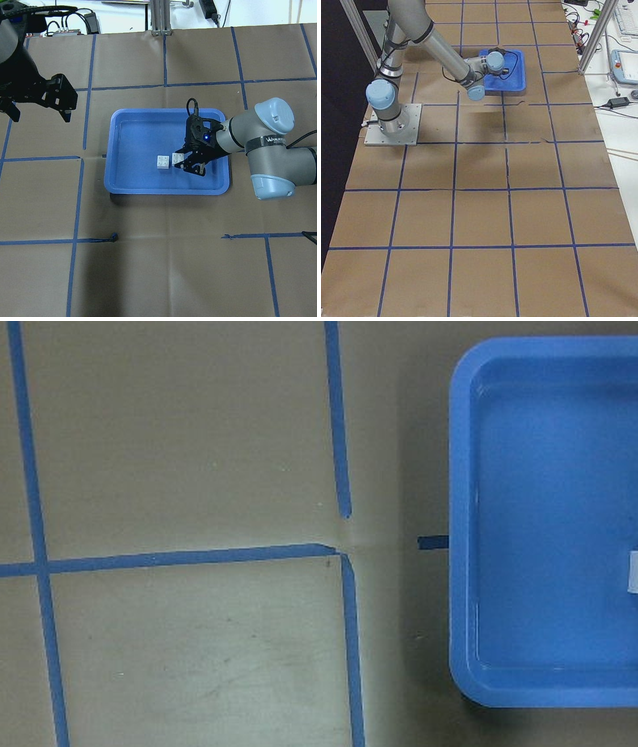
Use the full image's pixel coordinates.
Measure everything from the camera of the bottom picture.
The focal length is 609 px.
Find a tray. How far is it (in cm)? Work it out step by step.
Pixel: (548, 500)
Opposite edges: (622, 338), (622, 707)
Apparent span = 707 - 338 = 369 px
Real span ≈ 26.3 cm
Distance from the camera = focal length × real span / apparent span = 609 × 26.3 / 369 = 43.4 cm
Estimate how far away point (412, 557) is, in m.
0.47
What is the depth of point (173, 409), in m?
0.46
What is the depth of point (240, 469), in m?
0.47
